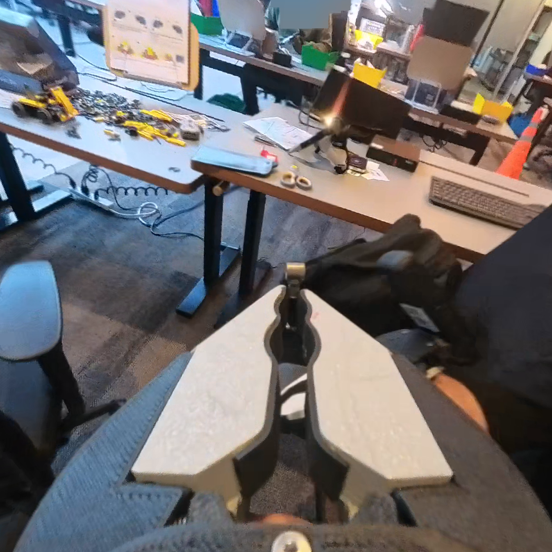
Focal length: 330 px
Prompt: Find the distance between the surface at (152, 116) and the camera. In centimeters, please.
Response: 132.1 centimeters

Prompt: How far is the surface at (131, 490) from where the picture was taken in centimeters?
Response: 5.8 centimeters

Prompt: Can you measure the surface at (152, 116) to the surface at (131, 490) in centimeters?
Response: 145.4 centimeters

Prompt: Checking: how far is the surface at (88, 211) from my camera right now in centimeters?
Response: 201.2 centimeters

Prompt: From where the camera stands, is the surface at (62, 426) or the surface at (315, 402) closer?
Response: the surface at (315, 402)

